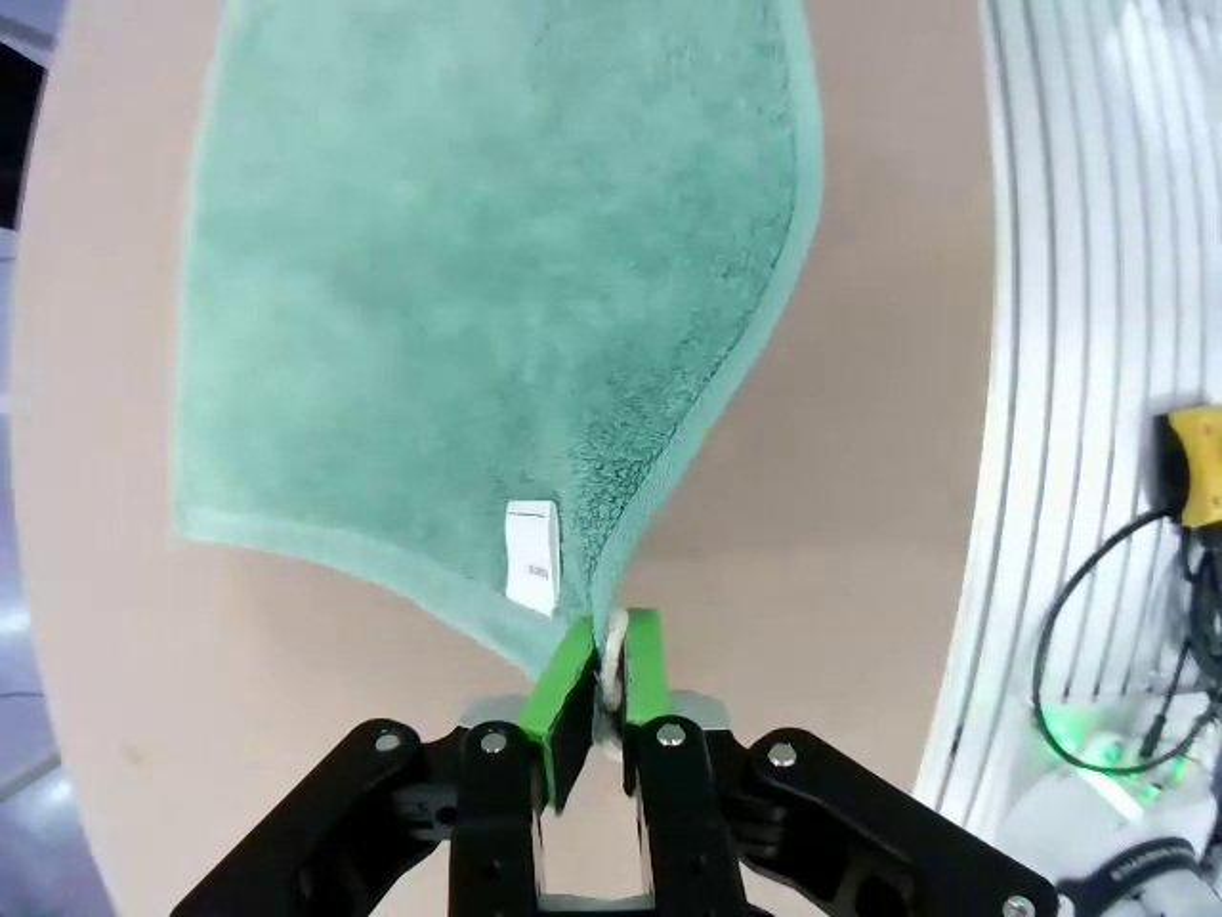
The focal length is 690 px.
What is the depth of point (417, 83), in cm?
27.3
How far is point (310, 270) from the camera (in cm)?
29.4
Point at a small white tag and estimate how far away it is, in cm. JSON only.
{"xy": [531, 526], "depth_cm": 29.8}
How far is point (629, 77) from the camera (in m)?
0.262
